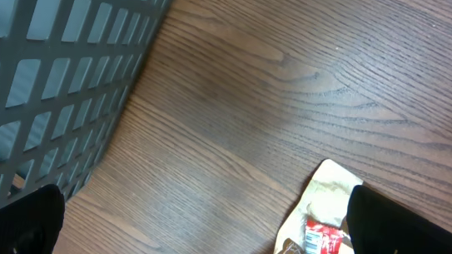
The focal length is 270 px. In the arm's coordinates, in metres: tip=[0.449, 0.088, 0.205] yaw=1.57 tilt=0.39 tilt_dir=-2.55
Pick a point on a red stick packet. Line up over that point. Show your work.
Red stick packet: pixel (323, 236)
Where the gripper would land: (243, 111)
Error right in the image ≈ 0.091 m
Error up in the image ≈ -0.135 m
Image right, in the arm's axes = (cos(yaw), sin(yaw)) = (cos(1.57), sin(1.57)) = (0.001, 1.000)
Image up, in the arm's axes = (-sin(yaw), cos(yaw)) = (-1.000, 0.001)
Move = error right × image right + error up × image up = 0.091 × (0.001, 1.000) + (-0.135) × (-1.000, 0.001) = (0.135, 0.091) m
New position = tip + move = (0.449, 0.088) + (0.135, 0.091) = (0.584, 0.179) m
Length of the move = √(0.135² + 0.091²) = 0.163 m
Lined up before the move (within 0.02 m)? 0.163 ≥ 0.02, so no
